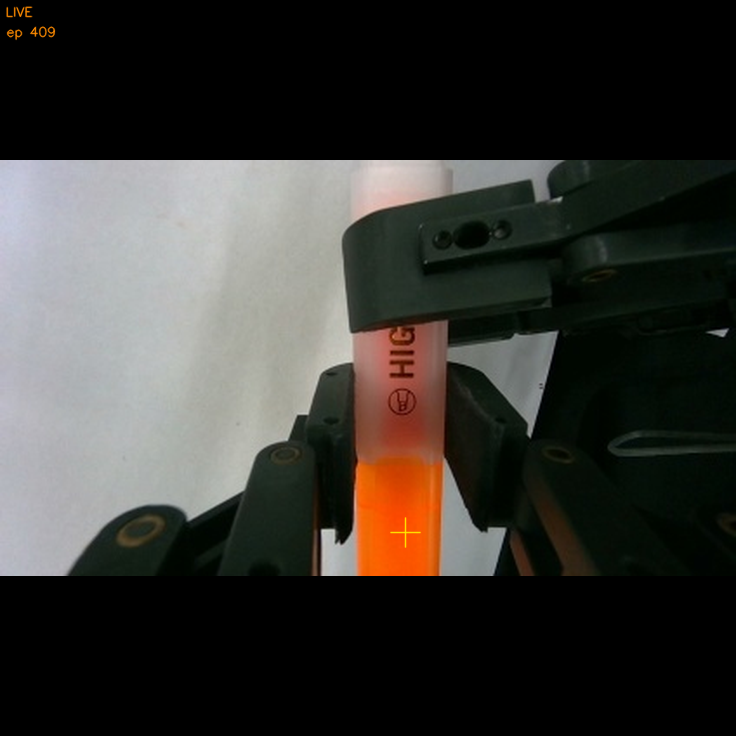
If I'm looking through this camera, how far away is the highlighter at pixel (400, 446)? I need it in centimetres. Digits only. 8.5
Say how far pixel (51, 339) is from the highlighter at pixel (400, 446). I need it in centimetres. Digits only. 16.8
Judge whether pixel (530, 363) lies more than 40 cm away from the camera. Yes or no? No
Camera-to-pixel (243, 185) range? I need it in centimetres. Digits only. 16.8
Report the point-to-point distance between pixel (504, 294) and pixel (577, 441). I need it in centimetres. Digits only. 17.0
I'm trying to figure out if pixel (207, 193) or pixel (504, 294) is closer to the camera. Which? pixel (504, 294)
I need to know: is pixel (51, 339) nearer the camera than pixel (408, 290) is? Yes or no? No
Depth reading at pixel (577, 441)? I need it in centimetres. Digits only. 20.3
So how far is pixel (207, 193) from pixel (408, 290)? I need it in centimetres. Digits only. 14.6
